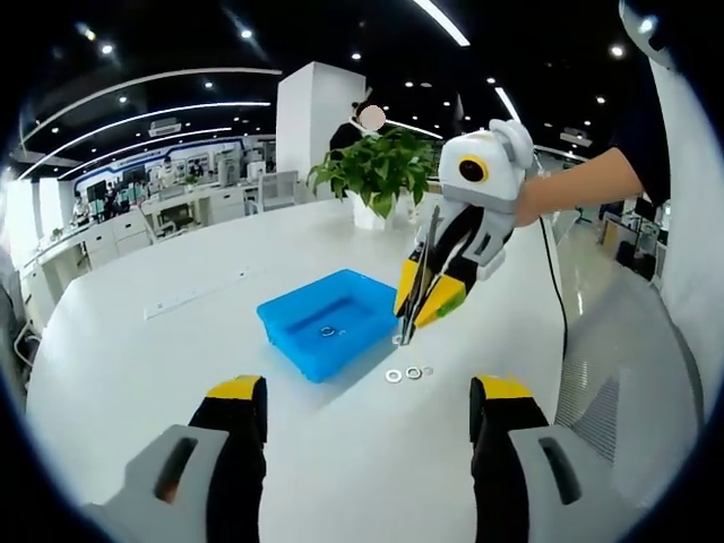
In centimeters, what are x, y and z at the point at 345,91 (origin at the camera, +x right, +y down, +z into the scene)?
(-32.0, -272.3, 282.9)

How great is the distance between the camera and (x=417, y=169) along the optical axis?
2.077 feet

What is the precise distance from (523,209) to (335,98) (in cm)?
359.6

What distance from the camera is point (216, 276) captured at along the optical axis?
459mm

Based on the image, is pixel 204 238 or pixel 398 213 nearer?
pixel 204 238

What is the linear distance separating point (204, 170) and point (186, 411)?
20.164ft

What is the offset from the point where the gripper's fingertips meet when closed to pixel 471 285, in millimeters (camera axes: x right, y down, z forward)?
(79, -48, 62)

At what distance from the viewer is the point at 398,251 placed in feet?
1.991

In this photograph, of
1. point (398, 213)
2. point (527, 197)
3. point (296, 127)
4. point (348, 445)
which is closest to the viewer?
point (348, 445)

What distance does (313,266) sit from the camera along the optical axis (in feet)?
1.687

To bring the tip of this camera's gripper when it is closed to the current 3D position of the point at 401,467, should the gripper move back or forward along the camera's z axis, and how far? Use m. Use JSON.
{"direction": "forward", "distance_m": 0.039}

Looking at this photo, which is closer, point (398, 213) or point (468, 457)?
point (468, 457)

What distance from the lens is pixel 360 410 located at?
214 millimetres

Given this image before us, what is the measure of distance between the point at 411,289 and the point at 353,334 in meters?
0.105

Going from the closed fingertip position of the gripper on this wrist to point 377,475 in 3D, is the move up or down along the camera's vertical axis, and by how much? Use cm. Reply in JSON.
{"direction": "down", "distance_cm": 11.4}

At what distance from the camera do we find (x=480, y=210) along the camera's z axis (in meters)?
0.208

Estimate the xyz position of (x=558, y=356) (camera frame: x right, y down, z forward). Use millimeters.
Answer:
(284, 126, 254)

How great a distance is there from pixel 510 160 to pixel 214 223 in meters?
2.729

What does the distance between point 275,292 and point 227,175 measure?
3.224 meters

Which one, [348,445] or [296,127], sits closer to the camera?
[348,445]

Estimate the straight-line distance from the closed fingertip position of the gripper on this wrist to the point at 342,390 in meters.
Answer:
0.143

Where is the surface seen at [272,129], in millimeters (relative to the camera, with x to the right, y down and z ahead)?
(-2310, -3479, 4744)

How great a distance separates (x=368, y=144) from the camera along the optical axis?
69.8 cm

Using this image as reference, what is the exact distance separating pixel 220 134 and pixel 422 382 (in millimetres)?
6420

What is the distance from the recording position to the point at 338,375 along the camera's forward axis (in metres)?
0.256

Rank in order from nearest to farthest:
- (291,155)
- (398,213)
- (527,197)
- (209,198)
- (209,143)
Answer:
(527,197), (398,213), (209,198), (291,155), (209,143)

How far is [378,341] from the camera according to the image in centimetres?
31.1
